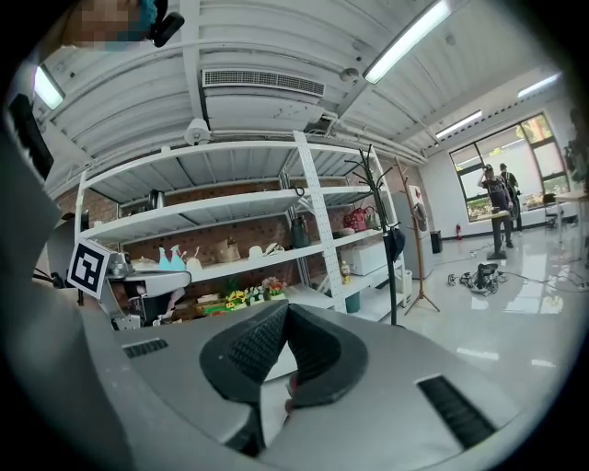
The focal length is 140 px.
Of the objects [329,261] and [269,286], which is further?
[269,286]

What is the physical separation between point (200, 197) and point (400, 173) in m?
2.159

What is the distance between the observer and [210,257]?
4.281 ft

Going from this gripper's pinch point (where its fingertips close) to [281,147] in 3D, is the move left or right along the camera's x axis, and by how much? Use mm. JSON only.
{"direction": "left", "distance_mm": 77}

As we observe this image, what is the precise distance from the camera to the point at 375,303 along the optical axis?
1.367m

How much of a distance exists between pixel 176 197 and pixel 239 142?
0.975 m

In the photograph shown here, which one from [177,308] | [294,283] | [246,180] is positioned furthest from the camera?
[294,283]

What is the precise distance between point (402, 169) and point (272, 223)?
3735 millimetres

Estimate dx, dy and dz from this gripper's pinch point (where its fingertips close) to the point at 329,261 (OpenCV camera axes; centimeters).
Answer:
(27.6, 13.7, 87.8)

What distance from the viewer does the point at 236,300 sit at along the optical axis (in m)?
0.984

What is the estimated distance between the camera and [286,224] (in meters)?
1.610

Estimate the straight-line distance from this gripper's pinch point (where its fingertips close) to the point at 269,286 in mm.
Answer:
1104

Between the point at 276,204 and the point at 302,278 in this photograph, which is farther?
the point at 302,278

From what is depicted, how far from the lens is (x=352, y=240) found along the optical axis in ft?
3.580

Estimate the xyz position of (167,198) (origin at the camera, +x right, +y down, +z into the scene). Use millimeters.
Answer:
(-1344, -403, 1173)

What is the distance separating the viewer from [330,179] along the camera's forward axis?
72.91 inches

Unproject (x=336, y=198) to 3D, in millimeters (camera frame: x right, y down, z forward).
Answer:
(486, -411, 1460)

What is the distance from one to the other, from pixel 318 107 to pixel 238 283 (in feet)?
6.903

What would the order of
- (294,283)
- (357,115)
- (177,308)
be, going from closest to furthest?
(177,308), (294,283), (357,115)

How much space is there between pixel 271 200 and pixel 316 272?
1111mm

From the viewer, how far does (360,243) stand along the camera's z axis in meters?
1.846

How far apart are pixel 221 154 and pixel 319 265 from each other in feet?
5.084

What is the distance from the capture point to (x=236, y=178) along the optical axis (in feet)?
4.498

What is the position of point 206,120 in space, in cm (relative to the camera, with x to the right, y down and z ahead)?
(-99.9, -135.4, 119.3)

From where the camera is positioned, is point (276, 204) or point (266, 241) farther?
point (266, 241)

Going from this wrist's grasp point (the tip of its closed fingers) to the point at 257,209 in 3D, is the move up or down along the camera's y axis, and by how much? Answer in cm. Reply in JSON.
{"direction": "up", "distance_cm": 28.1}

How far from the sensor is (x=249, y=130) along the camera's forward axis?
1.399 meters
